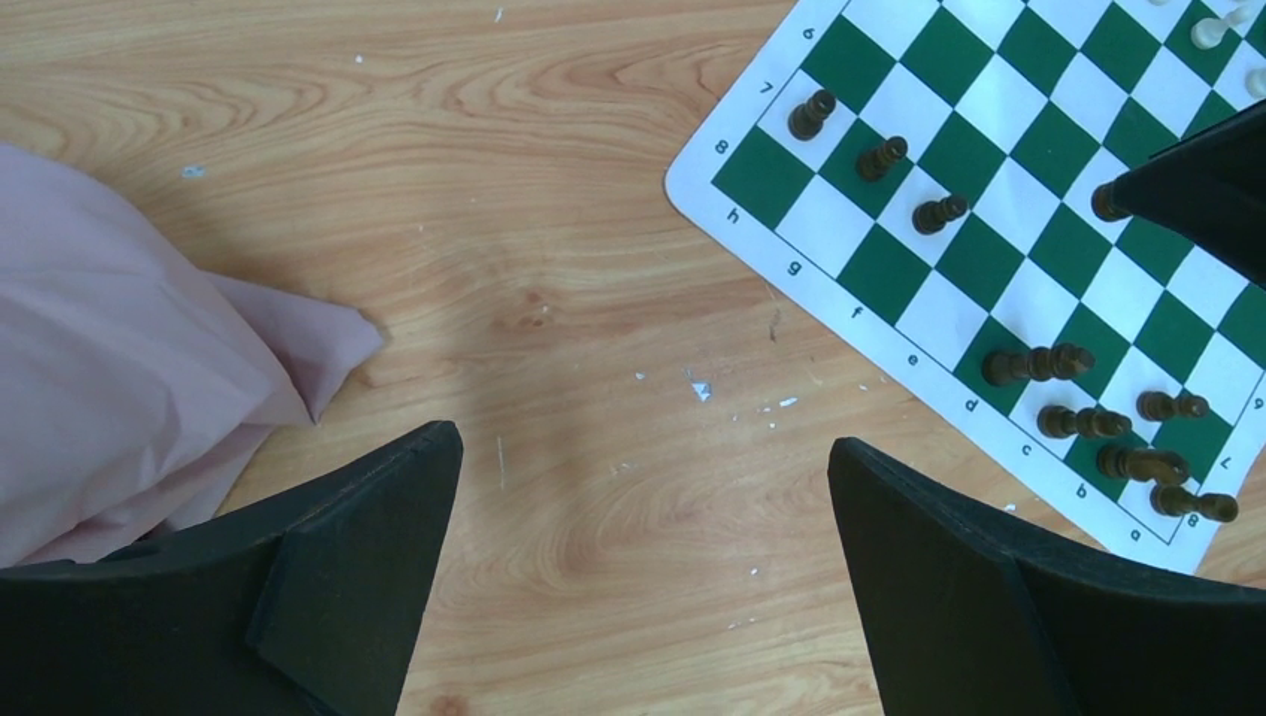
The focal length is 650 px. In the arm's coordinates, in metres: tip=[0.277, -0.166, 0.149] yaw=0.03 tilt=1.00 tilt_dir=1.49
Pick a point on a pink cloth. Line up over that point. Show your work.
Pink cloth: at (164, 358)
Going straight down, the gripper lands at: (593, 440)
Error right in the picture ~ -0.129 m
Error up in the picture ~ 0.021 m
Picture right, in the arm's axes = (cos(yaw), sin(yaw)) = (cos(0.03), sin(0.03)) = (1.000, 0.030)
Picture up, in the arm's axes = (-sin(yaw), cos(yaw)) = (-0.030, 1.000)
Move = error right * picture right + error up * picture up = -0.129 * (1.000, 0.030) + 0.021 * (-0.030, 1.000) = (-0.130, 0.017) m
Goal = tip + move = (0.277, -0.166) + (-0.130, 0.017) = (0.147, -0.149) m
Length of the move = sqrt((-0.130)**2 + 0.017**2) = 0.131 m
Lined up already (within 0.02 m)? 0.131 >= 0.02, so no
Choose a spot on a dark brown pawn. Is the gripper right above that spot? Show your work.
Dark brown pawn: at (806, 118)
Going straight down, the gripper lands at: (593, 440)
Error right in the picture ~ 0.092 m
Error up in the picture ~ 0.148 m
Picture right, in the arm's axes = (cos(yaw), sin(yaw)) = (cos(0.03), sin(0.03)) = (1.000, 0.030)
Picture up, in the arm's axes = (-sin(yaw), cos(yaw)) = (-0.030, 1.000)
Move = error right * picture right + error up * picture up = 0.092 * (1.000, 0.030) + 0.148 * (-0.030, 1.000) = (0.088, 0.151) m
Goal = tip + move = (0.277, -0.166) + (0.088, 0.151) = (0.365, -0.015) m
Length of the move = sqrt(0.088**2 + 0.151**2) = 0.175 m
Lined up (within 0.02 m)? 0.175 >= 0.02, so no
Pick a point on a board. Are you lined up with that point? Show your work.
Board: at (1035, 93)
Going straight down, the gripper lands at: (593, 440)
Error right in the picture ~ 0.224 m
Error up in the picture ~ 0.182 m
Picture right, in the arm's axes = (cos(yaw), sin(yaw)) = (cos(0.03), sin(0.03)) = (1.000, 0.030)
Picture up, in the arm's axes = (-sin(yaw), cos(yaw)) = (-0.030, 1.000)
Move = error right * picture right + error up * picture up = 0.224 * (1.000, 0.030) + 0.182 * (-0.030, 1.000) = (0.219, 0.189) m
Goal = tip + move = (0.277, -0.166) + (0.219, 0.189) = (0.496, 0.023) m
Length of the move = sqrt(0.219**2 + 0.189**2) = 0.289 m
Lined up (within 0.02 m)? 0.289 >= 0.02, so no
